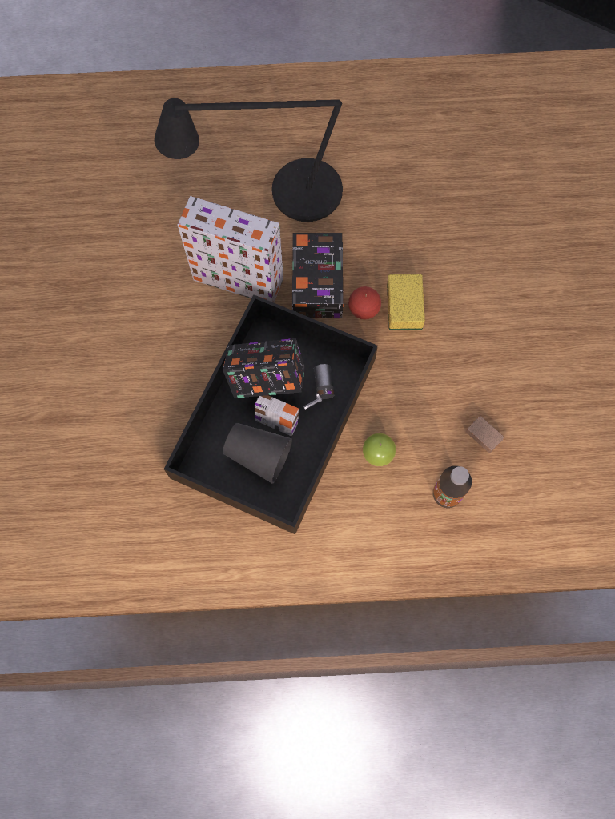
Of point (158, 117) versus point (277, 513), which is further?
point (158, 117)

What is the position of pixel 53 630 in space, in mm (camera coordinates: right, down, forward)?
(-654, 570, 2244)

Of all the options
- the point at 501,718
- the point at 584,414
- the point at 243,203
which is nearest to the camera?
the point at 584,414

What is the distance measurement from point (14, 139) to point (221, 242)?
63.5 cm

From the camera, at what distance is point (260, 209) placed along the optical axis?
182.3 centimetres

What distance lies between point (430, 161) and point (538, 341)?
0.460 meters

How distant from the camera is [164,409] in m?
1.690

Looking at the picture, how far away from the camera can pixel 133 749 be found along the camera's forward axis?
7.073ft

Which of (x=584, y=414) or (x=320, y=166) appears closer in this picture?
(x=584, y=414)

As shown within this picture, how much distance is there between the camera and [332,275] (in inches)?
67.02

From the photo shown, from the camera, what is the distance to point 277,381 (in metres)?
1.581

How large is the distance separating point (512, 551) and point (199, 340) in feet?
2.376

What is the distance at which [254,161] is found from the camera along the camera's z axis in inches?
73.21

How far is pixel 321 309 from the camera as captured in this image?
171.0 centimetres

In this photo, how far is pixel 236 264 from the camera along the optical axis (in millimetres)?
1633

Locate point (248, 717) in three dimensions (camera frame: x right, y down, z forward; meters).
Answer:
(-0.147, 0.770, 2.177)

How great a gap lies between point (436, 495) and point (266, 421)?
13.63 inches
